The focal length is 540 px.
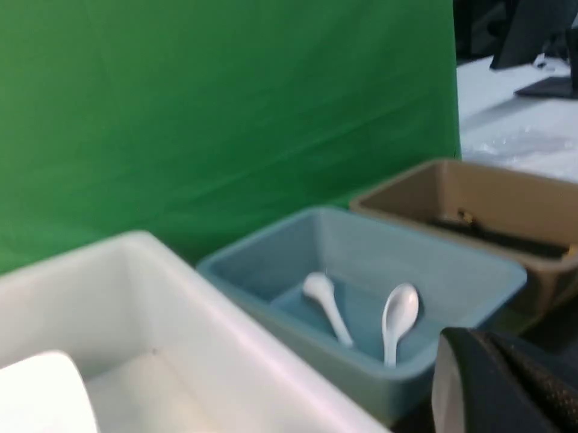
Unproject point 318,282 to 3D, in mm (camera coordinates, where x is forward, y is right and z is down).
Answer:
(694, 38, 85)

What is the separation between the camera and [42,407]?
49.6cm

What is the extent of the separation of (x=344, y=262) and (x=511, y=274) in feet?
0.771

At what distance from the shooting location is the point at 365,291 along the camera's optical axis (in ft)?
2.322

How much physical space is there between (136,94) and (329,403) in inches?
15.01

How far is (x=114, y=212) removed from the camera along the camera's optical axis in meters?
0.597

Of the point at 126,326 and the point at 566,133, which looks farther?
the point at 566,133

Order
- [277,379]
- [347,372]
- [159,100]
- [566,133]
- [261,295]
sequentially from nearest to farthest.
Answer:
1. [277,379]
2. [347,372]
3. [159,100]
4. [261,295]
5. [566,133]

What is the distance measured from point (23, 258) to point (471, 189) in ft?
2.082

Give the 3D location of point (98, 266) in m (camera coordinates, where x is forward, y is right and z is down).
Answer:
(0.570, -0.201, 0.052)

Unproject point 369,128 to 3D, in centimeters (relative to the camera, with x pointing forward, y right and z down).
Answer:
(78.6, 11.5, -12.7)

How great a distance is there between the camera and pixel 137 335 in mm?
624

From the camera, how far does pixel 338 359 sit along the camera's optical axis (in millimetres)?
472

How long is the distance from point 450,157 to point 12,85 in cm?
67.4

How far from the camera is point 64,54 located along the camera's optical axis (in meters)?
0.520

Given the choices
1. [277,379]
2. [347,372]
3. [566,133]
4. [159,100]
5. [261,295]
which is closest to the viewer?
[277,379]

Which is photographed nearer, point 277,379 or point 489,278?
point 277,379

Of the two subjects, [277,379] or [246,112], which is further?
[246,112]

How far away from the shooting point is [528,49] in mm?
1554

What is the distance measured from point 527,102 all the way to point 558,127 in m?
0.221

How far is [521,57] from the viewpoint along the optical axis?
1.563 metres

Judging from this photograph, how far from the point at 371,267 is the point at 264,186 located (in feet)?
0.577

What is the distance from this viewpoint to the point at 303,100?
0.701 metres
